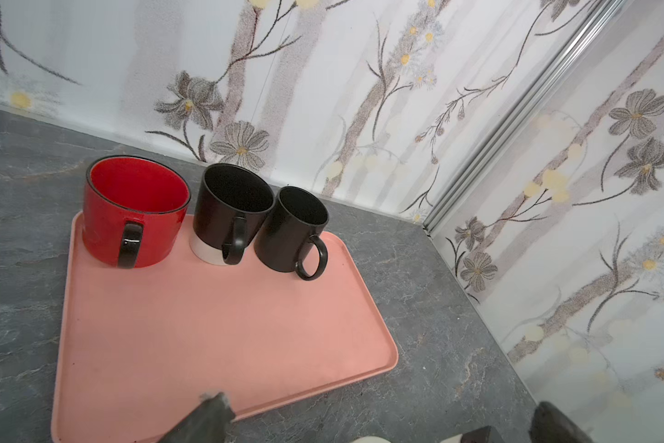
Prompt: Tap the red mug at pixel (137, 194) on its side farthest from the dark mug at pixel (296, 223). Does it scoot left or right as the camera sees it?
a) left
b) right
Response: b

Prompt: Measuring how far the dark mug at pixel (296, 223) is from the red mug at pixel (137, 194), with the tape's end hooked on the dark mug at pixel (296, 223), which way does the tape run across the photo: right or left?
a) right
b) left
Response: b

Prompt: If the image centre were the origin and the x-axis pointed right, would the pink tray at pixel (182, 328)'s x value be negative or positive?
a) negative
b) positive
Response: a

